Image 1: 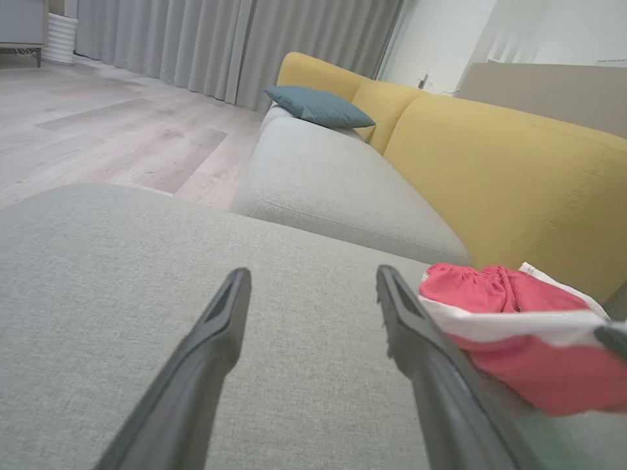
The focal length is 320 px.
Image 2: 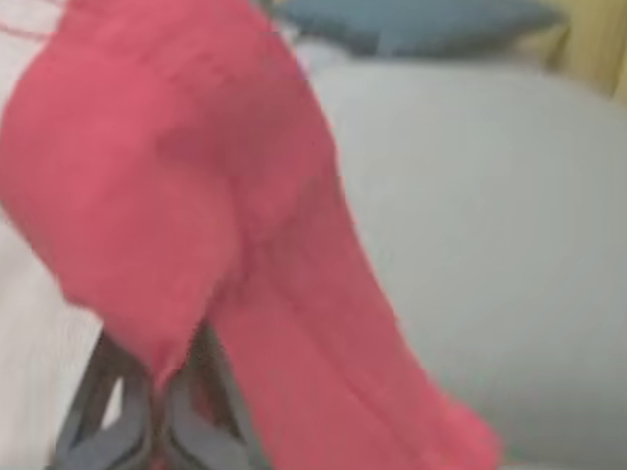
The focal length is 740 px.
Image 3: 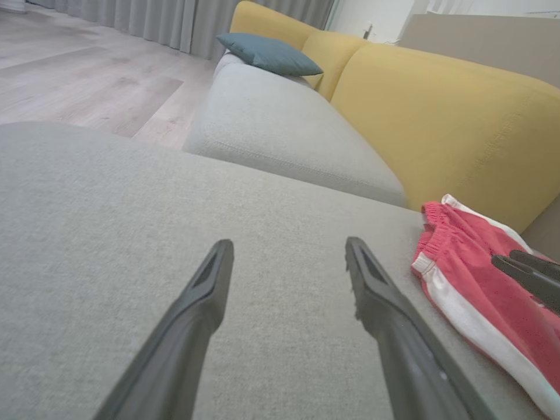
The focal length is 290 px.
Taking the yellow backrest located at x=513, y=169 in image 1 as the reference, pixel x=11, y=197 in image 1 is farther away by 0.5 feet.
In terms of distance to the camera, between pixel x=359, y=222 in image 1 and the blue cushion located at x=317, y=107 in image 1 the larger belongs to the blue cushion located at x=317, y=107 in image 1.
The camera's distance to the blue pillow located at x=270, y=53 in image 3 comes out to 5.1 feet.
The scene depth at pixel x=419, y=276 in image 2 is 2.3 feet.
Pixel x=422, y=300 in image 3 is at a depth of 0.9 feet.
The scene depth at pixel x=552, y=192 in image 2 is 2.8 feet.
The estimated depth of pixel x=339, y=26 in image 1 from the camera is 10.8 feet.
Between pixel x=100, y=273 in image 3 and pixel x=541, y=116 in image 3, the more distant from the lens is pixel x=541, y=116 in image 3.
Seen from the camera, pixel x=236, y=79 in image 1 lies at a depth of 11.2 feet.
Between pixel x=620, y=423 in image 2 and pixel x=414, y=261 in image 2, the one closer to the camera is pixel x=620, y=423 in image 2.
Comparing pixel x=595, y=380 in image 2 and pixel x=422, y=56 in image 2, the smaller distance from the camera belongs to pixel x=595, y=380 in image 2.
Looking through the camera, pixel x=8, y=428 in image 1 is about 0.5 feet away.
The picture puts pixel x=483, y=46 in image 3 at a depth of 3.5 feet.
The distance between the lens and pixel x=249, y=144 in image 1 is 7.5 feet.
